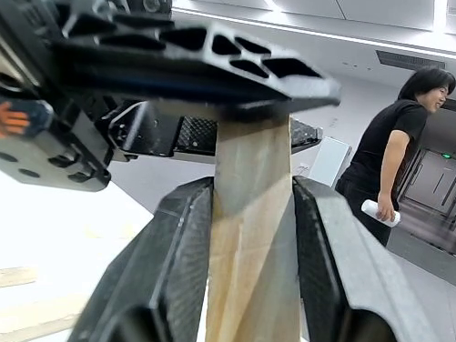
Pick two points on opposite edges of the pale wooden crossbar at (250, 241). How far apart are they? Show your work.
Actual span ≈ 2.7 cm
Opposite edges: (211, 241), (294, 241)
Span in pixels = 294 - 211 = 83 px
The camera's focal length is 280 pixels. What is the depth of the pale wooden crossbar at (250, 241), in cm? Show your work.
Distance = focal length · actual span / span in pixels = 280 · 2.7 / 83 = 9.1 cm
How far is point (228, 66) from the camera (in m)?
0.084
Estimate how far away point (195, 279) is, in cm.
7.4
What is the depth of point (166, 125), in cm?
14.5
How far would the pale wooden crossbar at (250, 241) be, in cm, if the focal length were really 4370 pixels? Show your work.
Distance = focal length · actual span / span in pixels = 4370 · 2.7 / 83 = 142.2 cm
